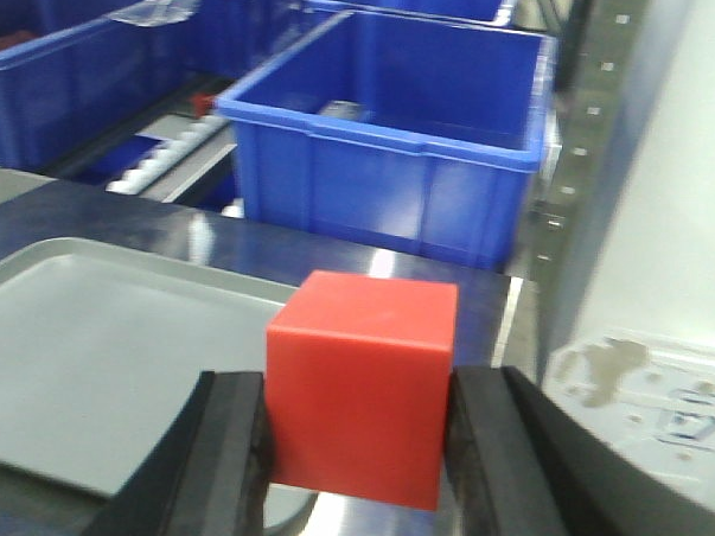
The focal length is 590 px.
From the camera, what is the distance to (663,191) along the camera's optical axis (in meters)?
0.743

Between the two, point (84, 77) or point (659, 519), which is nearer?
point (659, 519)

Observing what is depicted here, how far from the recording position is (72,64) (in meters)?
0.793

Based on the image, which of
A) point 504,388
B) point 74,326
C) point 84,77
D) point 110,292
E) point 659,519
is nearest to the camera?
point 659,519

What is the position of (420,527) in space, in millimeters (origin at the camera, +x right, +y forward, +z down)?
(38, 362, 156)

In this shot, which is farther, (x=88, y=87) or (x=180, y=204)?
(x=88, y=87)

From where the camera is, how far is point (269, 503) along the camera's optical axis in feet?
1.193

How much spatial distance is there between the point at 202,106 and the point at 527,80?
555mm

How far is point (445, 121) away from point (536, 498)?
3.107 feet

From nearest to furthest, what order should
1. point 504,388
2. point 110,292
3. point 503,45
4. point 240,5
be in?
point 504,388 → point 110,292 → point 503,45 → point 240,5

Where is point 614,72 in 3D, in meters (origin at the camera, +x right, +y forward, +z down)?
(0.276, 0.634, -0.210)

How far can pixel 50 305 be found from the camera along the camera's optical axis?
0.508m

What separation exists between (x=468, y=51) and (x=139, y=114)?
1.799ft

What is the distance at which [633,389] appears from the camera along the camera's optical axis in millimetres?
877

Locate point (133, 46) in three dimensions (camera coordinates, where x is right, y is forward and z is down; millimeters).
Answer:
(-346, 906, -342)

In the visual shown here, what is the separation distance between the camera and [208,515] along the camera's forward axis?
79mm

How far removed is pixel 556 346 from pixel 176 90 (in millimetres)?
789

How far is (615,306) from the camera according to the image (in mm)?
828

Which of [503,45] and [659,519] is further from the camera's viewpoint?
[503,45]

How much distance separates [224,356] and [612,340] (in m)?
0.605

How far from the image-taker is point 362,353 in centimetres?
10.7

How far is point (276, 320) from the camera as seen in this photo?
0.366ft

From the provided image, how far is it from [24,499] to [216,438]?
1.081ft
